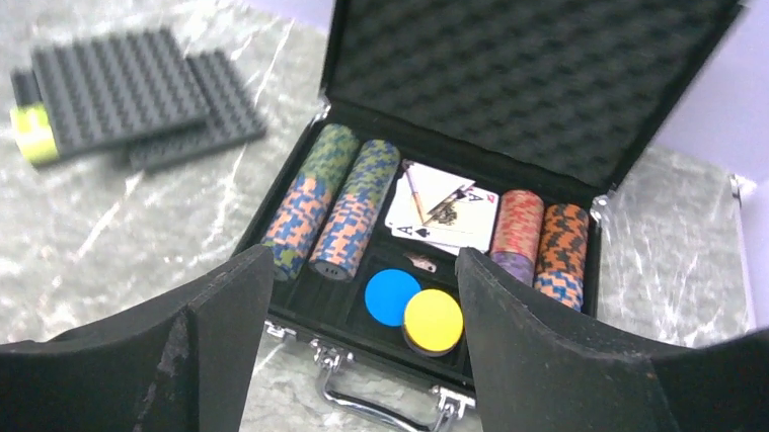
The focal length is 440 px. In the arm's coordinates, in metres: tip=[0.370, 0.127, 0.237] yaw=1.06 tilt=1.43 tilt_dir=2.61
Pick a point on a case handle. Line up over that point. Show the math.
Case handle: pixel (331, 357)
Where the gripper would land: (333, 373)
Offset right in the image ≈ -0.002 m
Offset up in the image ≈ 0.010 m
Image right, in the arm's axes = (cos(yaw), sin(yaw)) = (cos(1.06), sin(1.06)) = (0.489, 0.872)
Image up, in the arm's axes = (-sin(yaw), cos(yaw)) = (-0.872, 0.489)
Move = offset right × image right + offset up × image up = -0.002 × (0.489, 0.872) + 0.010 × (-0.872, 0.489) = (-0.010, 0.003) m
Target = tip + move = (0.370, 0.127) + (-0.010, 0.003) = (0.360, 0.130) m
Distance to move = √((-0.010)² + 0.003²) = 0.010 m
Lined up before moving (within 0.02 m)? 0.010 < 0.02, so yes
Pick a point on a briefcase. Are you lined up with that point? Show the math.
Briefcase: pixel (510, 67)
Where the gripper would land: (333, 373)
Offset right in the image ≈ 0.136 m
Offset up in the image ≈ 0.244 m
Image right, in the arm's axes = (cos(yaw), sin(yaw)) = (cos(1.06), sin(1.06)) = (0.489, 0.872)
Image up, in the arm's axes = (-sin(yaw), cos(yaw)) = (-0.872, 0.489)
Move = offset right × image right + offset up × image up = 0.136 × (0.489, 0.872) + 0.244 × (-0.872, 0.489) = (-0.146, 0.238) m
Target = tip + move = (0.370, 0.127) + (-0.146, 0.238) = (0.224, 0.365) m
Distance to move = √((-0.146)² + 0.238²) = 0.279 m
Lined up (within 0.02 m)? 0.279 ≥ 0.02, so no
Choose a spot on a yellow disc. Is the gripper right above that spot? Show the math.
Yellow disc: pixel (433, 312)
Where the gripper would land: (333, 373)
Offset right in the image ≈ 0.079 m
Offset up in the image ≈ 0.052 m
Image right, in the arm's axes = (cos(yaw), sin(yaw)) = (cos(1.06), sin(1.06)) = (0.489, 0.872)
Image up, in the arm's axes = (-sin(yaw), cos(yaw)) = (-0.872, 0.489)
Move = offset right × image right + offset up × image up = 0.079 × (0.489, 0.872) + 0.052 × (-0.872, 0.489) = (-0.007, 0.094) m
Target = tip + move = (0.370, 0.127) + (-0.007, 0.094) = (0.363, 0.221) m
Distance to move = √((-0.007)² + 0.094²) = 0.094 m
Lined up (within 0.02 m)? 0.094 ≥ 0.02, so no
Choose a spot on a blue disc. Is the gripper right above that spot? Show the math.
Blue disc: pixel (394, 286)
Where the gripper would land: (333, 373)
Offset right in the image ≈ 0.048 m
Offset up in the image ≈ 0.075 m
Image right, in the arm's axes = (cos(yaw), sin(yaw)) = (cos(1.06), sin(1.06)) = (0.489, 0.872)
Image up, in the arm's axes = (-sin(yaw), cos(yaw)) = (-0.872, 0.489)
Move = offset right × image right + offset up × image up = 0.048 × (0.489, 0.872) + 0.075 × (-0.872, 0.489) = (-0.042, 0.079) m
Target = tip + move = (0.370, 0.127) + (-0.042, 0.079) = (0.328, 0.206) m
Distance to move = √((-0.042)² + 0.079²) = 0.089 m
Lined up (within 0.02 m)? 0.089 ≥ 0.02, so no
